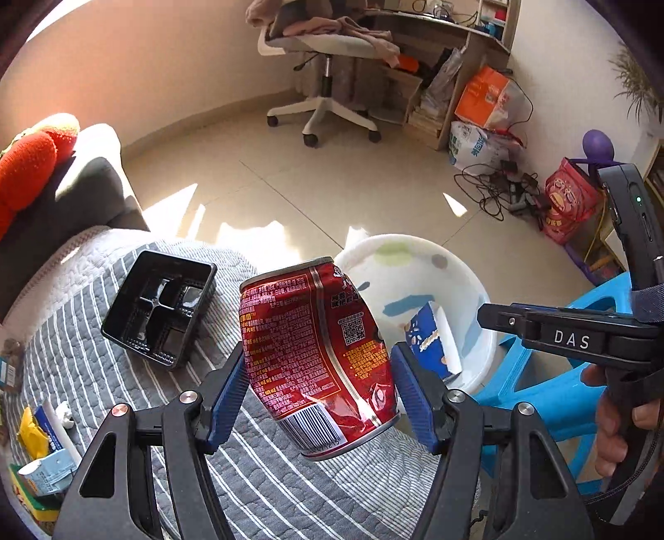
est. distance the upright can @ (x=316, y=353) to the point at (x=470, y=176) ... 49.2 inches
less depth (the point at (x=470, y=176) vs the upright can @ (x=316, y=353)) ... the upright can @ (x=316, y=353)
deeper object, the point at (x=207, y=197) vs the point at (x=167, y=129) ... the point at (x=167, y=129)
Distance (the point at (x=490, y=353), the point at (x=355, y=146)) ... 41.4 inches
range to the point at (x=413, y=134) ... 45.2 inches
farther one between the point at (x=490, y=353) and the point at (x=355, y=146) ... the point at (x=355, y=146)
